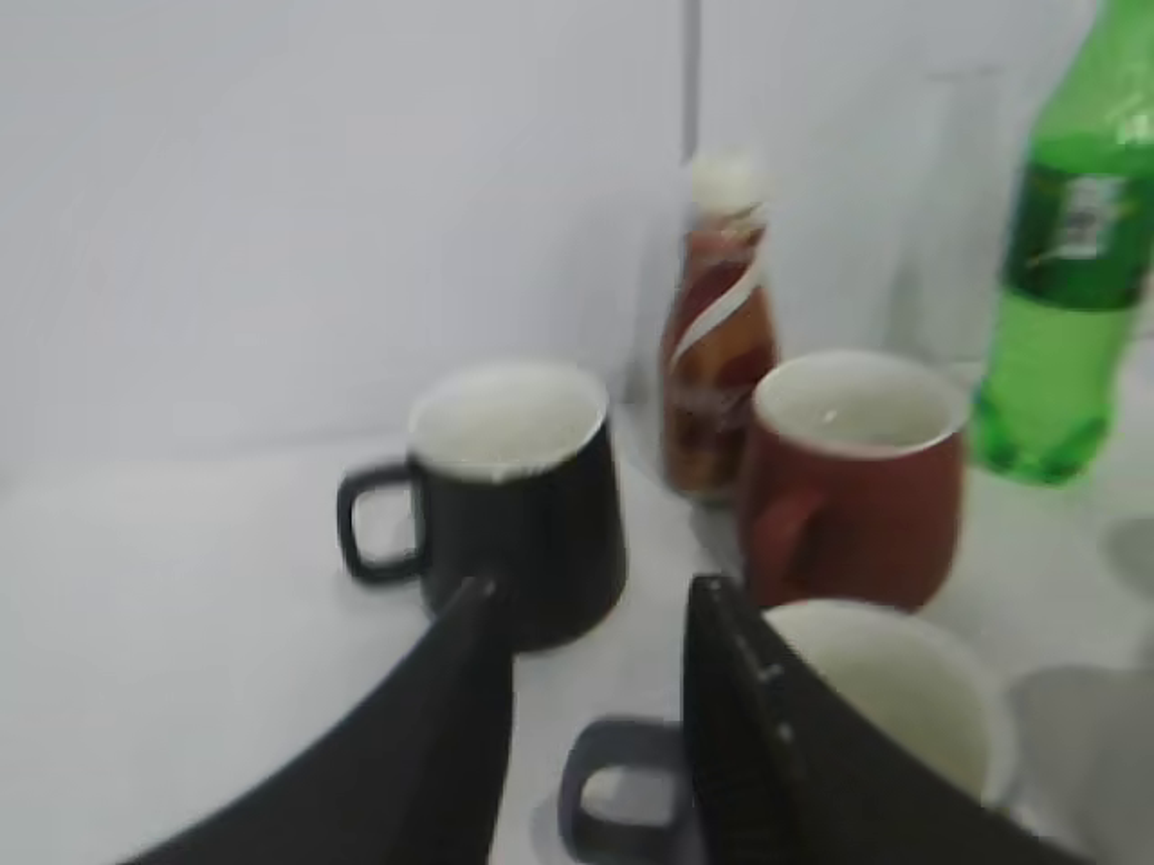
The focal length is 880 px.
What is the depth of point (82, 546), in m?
0.434
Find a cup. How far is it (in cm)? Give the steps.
Location: (511, 476)
Opposite edges: (337, 526), (617, 495)
Span in pixels = √((617 − 337)² + (526 − 495)²) = 282 px
Real span ≈ 11.0 cm
Depth = focal length × real span / span in pixels = 880 × 11.0 / 282 = 34.3 cm
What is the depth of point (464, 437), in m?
0.376
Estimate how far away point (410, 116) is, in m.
0.427
